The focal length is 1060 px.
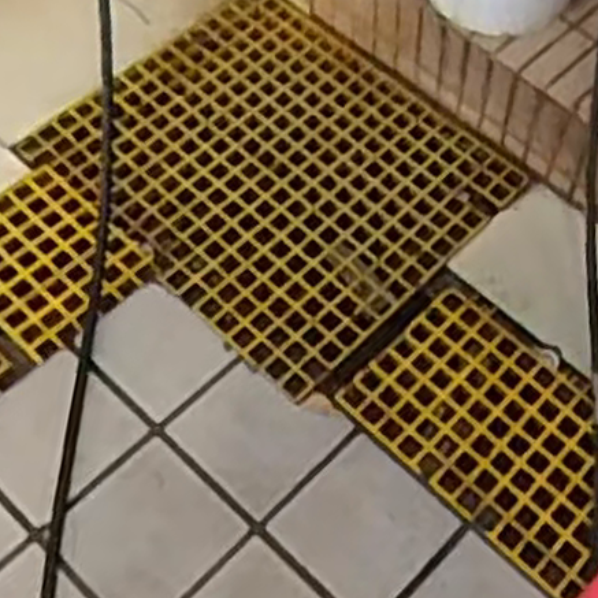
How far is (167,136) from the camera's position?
6.300 feet

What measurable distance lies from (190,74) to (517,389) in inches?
33.66

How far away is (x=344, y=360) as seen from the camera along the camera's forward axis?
1.671 metres

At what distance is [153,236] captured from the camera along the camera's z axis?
181.8cm

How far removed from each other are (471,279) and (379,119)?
1.181 feet

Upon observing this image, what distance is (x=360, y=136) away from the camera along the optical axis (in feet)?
6.173

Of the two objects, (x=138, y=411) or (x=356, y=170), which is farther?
(x=356, y=170)

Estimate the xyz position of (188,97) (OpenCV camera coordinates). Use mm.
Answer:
(-204, -372, 1958)

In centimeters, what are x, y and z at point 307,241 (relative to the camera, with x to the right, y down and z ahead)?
(1.5, -9.8, 179.9)

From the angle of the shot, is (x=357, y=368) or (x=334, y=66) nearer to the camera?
(x=357, y=368)

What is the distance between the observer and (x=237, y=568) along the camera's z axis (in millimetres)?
1512

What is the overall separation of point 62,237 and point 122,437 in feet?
1.187

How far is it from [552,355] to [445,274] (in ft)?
0.725

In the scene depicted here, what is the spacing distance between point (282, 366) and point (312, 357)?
0.159 feet

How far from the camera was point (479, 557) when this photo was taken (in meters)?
1.504

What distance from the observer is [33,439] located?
5.406 ft

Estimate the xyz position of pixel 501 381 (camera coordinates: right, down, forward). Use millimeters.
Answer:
(314, 127, 1635)

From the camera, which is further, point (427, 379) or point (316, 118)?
point (316, 118)

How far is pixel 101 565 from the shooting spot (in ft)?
4.949

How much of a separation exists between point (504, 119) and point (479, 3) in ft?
0.681

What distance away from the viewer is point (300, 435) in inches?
63.35
